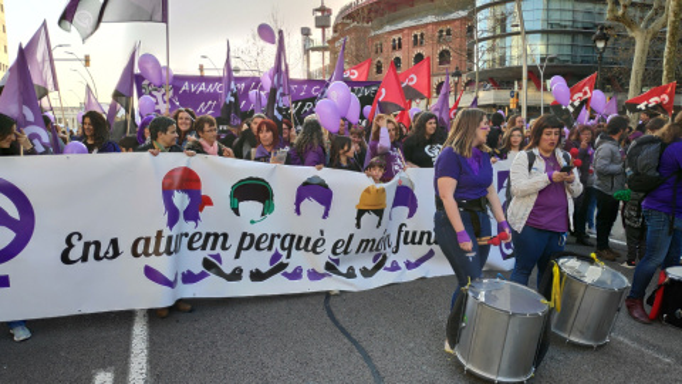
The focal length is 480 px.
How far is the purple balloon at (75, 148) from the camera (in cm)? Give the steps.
Endpoints: (63, 151), (88, 151)
True span ≈ 23.3 cm
Span in the image = 88 - 63 = 25 px
Depth = focal length * true span / span in the image = 480 * 23.3 / 25 = 447.4 cm
